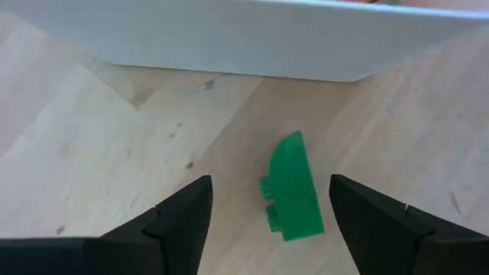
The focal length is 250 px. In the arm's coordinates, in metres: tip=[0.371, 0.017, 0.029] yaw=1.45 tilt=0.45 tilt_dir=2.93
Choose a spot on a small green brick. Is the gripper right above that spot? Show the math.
Small green brick: at (294, 187)
Going straight down, the gripper lands at: (264, 180)
Gap right in the picture ≈ 0.012 m
Gap up in the picture ≈ -0.003 m
Picture right, in the arm's axes = (cos(yaw), sin(yaw)) = (cos(1.45), sin(1.45)) = (0.121, 0.993)
Picture up, in the arm's axes = (-sin(yaw), cos(yaw)) = (-0.993, 0.121)
Move = gap right × picture right + gap up × picture up = 0.012 × (0.121, 0.993) + (-0.003) × (-0.993, 0.121) = (0.004, 0.012) m
Target = tip + move = (0.371, 0.017) + (0.004, 0.012) = (0.375, 0.029) m
Distance to move = √(0.004² + 0.012²) = 0.013 m
Lined up (within 0.02 m)? 0.013 < 0.02, so yes
